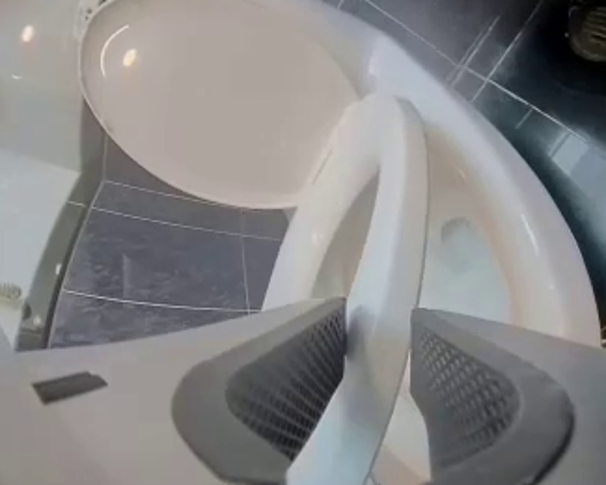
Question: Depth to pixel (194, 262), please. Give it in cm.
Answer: 73.6cm

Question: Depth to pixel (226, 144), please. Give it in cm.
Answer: 45.9cm

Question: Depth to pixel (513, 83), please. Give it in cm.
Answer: 47.2cm

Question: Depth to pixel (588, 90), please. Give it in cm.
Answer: 31.6cm

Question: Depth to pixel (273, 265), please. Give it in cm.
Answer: 83.3cm

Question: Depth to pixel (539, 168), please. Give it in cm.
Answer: 44.2cm

